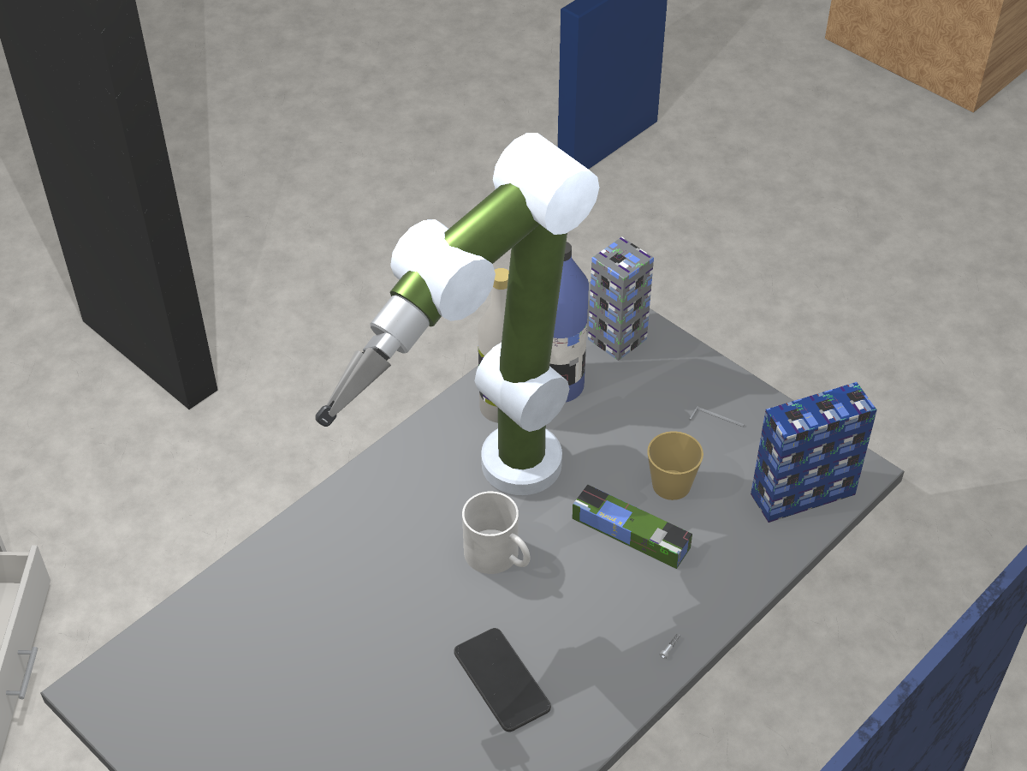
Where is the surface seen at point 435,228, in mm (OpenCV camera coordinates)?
(-107, -214, 2124)

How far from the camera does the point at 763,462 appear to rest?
2.382 meters

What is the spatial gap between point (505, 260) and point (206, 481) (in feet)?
3.094

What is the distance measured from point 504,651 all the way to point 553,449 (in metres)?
0.370

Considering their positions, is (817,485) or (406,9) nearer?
(817,485)

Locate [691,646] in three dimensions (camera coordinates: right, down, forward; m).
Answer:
(0.260, 0.382, 2.279)

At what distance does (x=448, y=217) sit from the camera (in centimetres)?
392.9

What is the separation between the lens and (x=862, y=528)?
326.3cm

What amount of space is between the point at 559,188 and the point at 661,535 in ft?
1.994

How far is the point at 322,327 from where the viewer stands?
3666mm

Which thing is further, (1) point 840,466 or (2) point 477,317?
(2) point 477,317

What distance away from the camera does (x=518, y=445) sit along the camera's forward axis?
2417 millimetres

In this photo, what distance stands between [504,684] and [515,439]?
0.388 metres

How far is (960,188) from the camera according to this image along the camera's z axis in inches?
157.42

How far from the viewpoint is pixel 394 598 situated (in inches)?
92.03

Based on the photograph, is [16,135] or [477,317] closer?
[477,317]

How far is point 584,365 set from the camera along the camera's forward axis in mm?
2576
